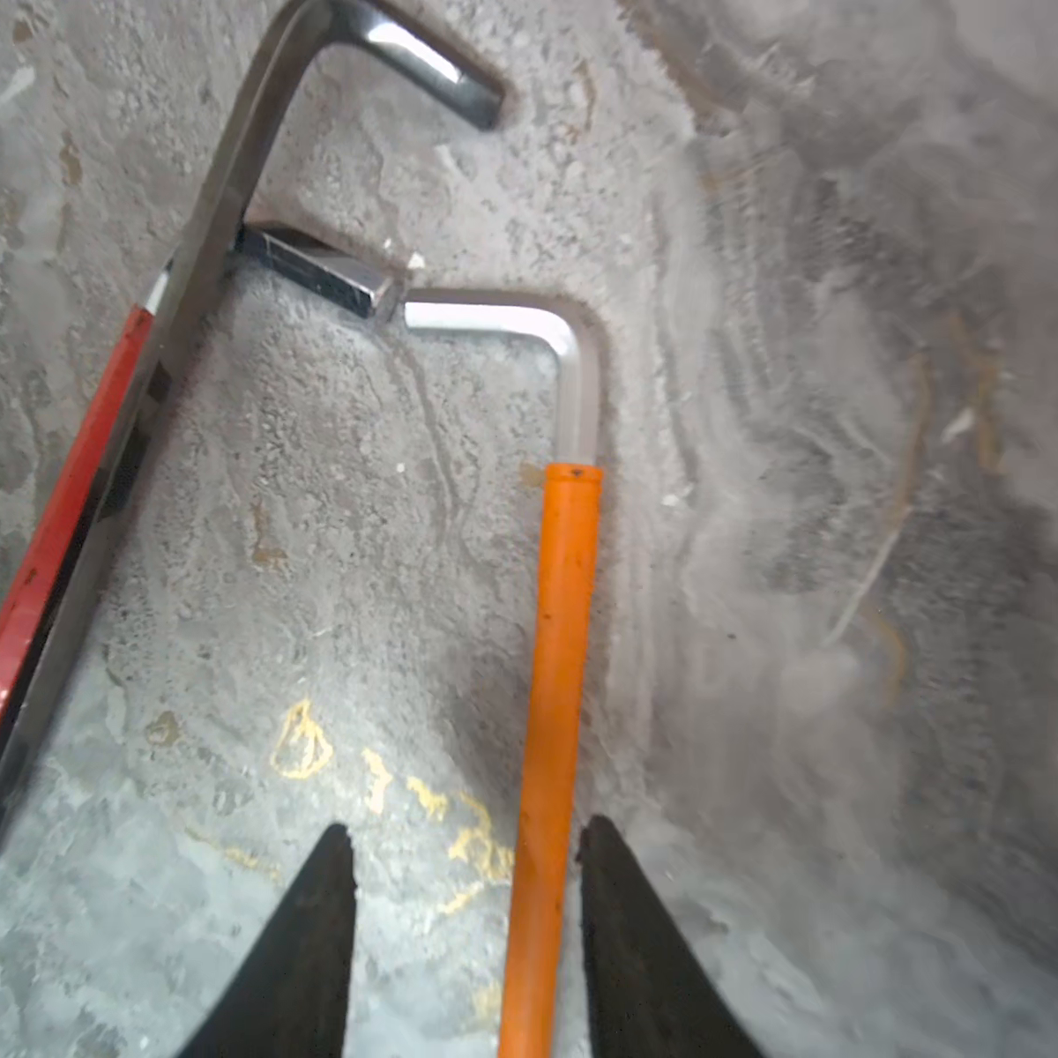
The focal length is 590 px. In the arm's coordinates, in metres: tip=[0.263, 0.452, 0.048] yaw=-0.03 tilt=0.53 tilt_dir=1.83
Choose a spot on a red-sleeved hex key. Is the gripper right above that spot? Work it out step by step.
Red-sleeved hex key: pixel (36, 605)
Spot straight below the gripper: (475, 776)
Error right in the image ≈ -0.097 m
Error up in the image ≈ 0.034 m
Image right, in the arm's axes = (cos(yaw), sin(yaw)) = (cos(-0.03), sin(-0.03)) = (1.000, -0.030)
Image up, in the arm's axes = (-sin(yaw), cos(yaw)) = (0.030, 1.000)
Move = error right × image right + error up × image up = -0.097 × (1.000, -0.030) + 0.034 × (0.030, 1.000) = (-0.096, 0.037) m
Goal = tip + move = (0.263, 0.452) + (-0.096, 0.037) = (0.167, 0.489) m
Length of the move = √((-0.096)² + 0.037²) = 0.103 m
Lined up (within 0.02 m)? 0.103 ≥ 0.02, so no
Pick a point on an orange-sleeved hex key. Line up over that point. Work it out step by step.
Orange-sleeved hex key: pixel (558, 642)
Spot straight below the gripper: (475, 776)
Error right in the image ≈ 0.017 m
Error up in the image ≈ 0.029 m
Image right, in the arm's axes = (cos(yaw), sin(yaw)) = (cos(-0.03), sin(-0.03)) = (1.000, -0.030)
Image up, in the arm's axes = (-sin(yaw), cos(yaw)) = (0.030, 1.000)
Move = error right × image right + error up × image up = 0.017 × (1.000, -0.030) + 0.029 × (0.030, 1.000) = (0.018, 0.028) m
Goal = tip + move = (0.263, 0.452) + (0.018, 0.028) = (0.281, 0.480) m
Length of the move = √(0.018² + 0.028²) = 0.033 m
Lined up to begin with (within 0.02 m)? 0.033 ≥ 0.02, so no
